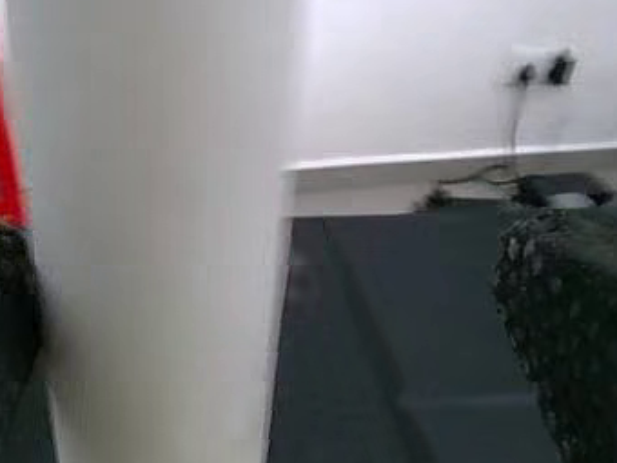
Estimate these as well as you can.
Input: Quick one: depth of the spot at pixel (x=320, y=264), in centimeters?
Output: 39.3 centimeters
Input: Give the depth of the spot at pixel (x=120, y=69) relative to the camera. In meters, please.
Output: 0.063 meters
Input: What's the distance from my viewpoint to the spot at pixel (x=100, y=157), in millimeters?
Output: 68 millimeters
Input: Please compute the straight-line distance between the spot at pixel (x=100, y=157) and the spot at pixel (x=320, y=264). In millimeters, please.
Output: 328 millimeters
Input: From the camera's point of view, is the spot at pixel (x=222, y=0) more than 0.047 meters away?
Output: Yes
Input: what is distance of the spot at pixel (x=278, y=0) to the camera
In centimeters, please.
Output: 6.5 centimeters
